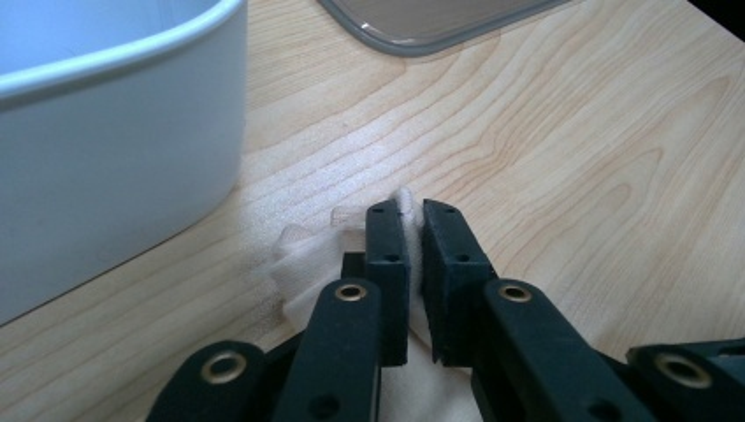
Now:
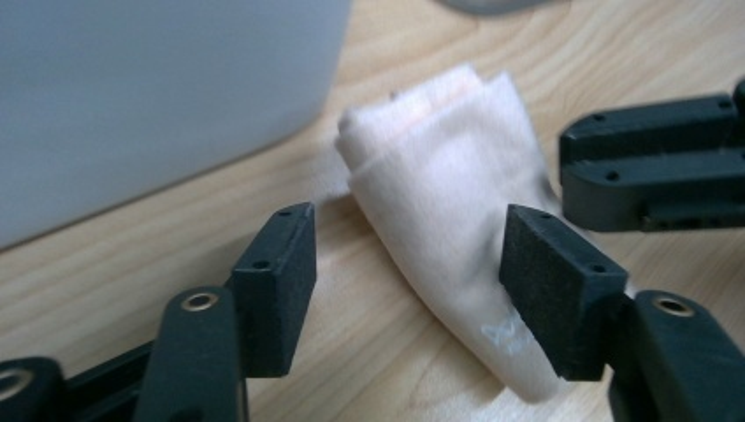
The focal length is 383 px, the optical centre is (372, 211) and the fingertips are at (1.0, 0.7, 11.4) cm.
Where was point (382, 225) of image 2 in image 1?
[295, 322]
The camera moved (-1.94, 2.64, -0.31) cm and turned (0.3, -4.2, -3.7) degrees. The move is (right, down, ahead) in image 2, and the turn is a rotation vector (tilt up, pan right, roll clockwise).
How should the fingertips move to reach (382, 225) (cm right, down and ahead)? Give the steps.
Match in image 1: (295, 322)
Lens distortion: small
With the camera's turn undone = (295, 322) rotated by (-0.3, 4.2, 3.7) degrees = (317, 319)
Disparity in y = 319 - 225 = 94 px
Pixels from centre = 319 - 211 = 108 px
Depth = (focal length × move down - pixels from centre × move ahead) / disparity = (383 × 2.64 - 108 × (-0.31)) / 94 = (1011.12 - (-33.48)) / 94 = 1044.6 / 94 = 11.1 cm
Right of the camera = (x - centre x) × depth / focal length = (382 - 372) × 11.1 / 383 = 0.3 cm
Down from the camera = (y - centre y) × depth / focal length = (225 - 211) × 11.1 / 383 = 0.4 cm
From the fingertips = (right, down, depth) - fingertips = (0.3, 0.4, 11.1) - (1.0, 0.7, 11.4) = (-0.7, -0.3, -0.3) cm
Between the fingers? yes
